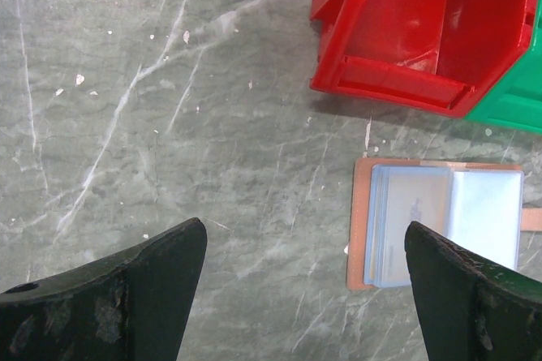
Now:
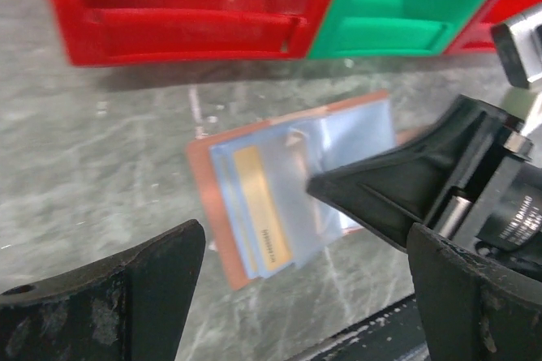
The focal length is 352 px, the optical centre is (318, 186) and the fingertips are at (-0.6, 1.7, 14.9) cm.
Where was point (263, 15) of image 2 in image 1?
[444, 80]
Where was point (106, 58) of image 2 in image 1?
[335, 86]
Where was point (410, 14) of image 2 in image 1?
out of view
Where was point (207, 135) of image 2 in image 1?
[371, 158]
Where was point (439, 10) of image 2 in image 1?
out of view
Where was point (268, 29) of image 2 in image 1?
[444, 90]
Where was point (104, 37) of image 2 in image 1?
[341, 73]
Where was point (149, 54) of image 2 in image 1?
[361, 91]
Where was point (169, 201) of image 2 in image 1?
[328, 202]
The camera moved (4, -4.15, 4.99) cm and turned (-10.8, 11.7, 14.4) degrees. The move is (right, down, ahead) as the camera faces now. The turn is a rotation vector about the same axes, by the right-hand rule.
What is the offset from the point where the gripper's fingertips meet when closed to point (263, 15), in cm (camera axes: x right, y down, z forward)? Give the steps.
In image 1: (444, 80)
Lens distortion: small
With the camera's turn undone = (444, 80) rotated by (10.8, -11.7, -14.4) degrees = (336, -12)
Parallax in x = 336 - 263 = 73 px
Pixels from centre = 336 - 318 = 18 px
Depth = (focal length * move right - pixels from centre * move ahead) / parallax = (352 * 4 - 18 * 4.99) / 73 = (1408 - 89.82) / 73 = 1318.18 / 73 = 18.1 cm
Right of the camera = (x - centre x) * depth / focal length = (263 - 318) * 18.1 / 352 = -2.8 cm
Down from the camera = (y - centre y) * depth / focal length = (15 - 186) * 18.1 / 352 = -8.8 cm
Offset = (right, down, depth) - fingertips = (-2.8, -8.8, 18.1) - (-0.6, 1.7, 14.9) = (-2.2, -10.5, 3.2) cm
Would closing now pinch that exact spot? no
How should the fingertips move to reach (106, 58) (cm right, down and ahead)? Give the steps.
In image 1: (335, 86)
Lens distortion: small
With the camera's turn undone = (335, 86) rotated by (10.8, -11.7, -14.4) degrees = (225, 15)
Parallax in x = 225 - 106 = 119 px
Pixels from centre = 225 - 318 = -93 px
Depth = (focal length * move right - pixels from centre * move ahead) / parallax = (352 * 4 - (-93) * 4.99) / 119 = (1408 - (-464.07)) / 119 = 1872.07 / 119 = 15.7 cm
Right of the camera ≈ -9.6 cm
Down from the camera ≈ -5.8 cm
Offset = (right, down, depth) - fingertips = (-9.6, -5.8, 15.7) - (-0.6, 1.7, 14.9) = (-9.0, -7.5, 0.8) cm
Would closing now pinch that exact spot? no
